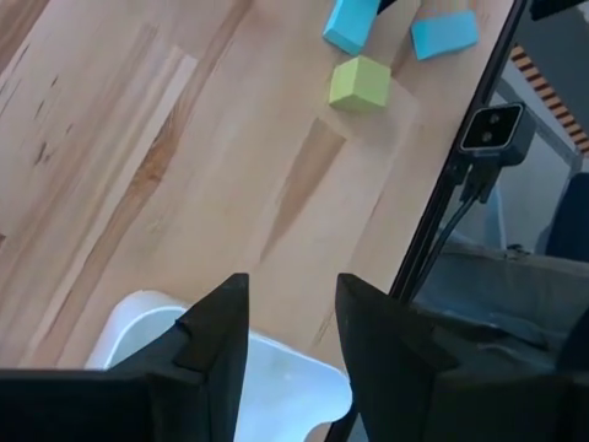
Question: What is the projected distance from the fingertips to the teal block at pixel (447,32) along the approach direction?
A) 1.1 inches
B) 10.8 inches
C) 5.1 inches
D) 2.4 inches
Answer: B

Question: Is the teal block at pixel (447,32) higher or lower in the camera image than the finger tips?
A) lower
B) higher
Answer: B

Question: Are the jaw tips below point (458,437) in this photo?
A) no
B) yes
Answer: A

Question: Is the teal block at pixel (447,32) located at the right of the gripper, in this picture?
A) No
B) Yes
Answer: B

